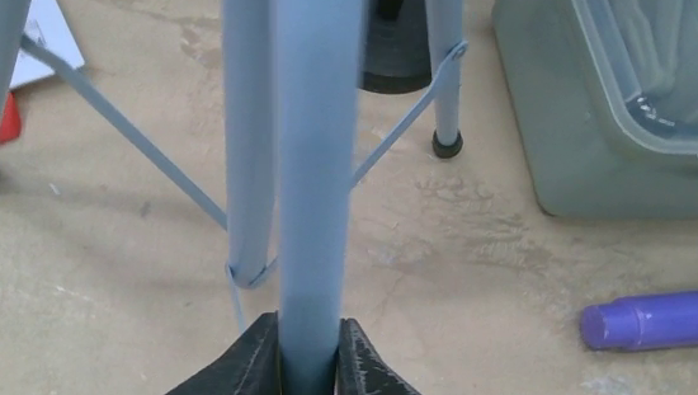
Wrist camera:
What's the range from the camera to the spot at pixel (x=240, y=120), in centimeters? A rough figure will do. 18
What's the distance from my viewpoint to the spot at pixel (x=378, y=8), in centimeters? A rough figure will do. 40
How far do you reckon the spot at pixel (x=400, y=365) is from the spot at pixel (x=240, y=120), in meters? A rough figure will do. 0.18
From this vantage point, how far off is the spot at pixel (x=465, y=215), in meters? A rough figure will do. 0.36
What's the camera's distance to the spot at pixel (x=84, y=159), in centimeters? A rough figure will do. 32
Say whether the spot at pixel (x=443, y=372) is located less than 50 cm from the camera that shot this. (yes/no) Yes.
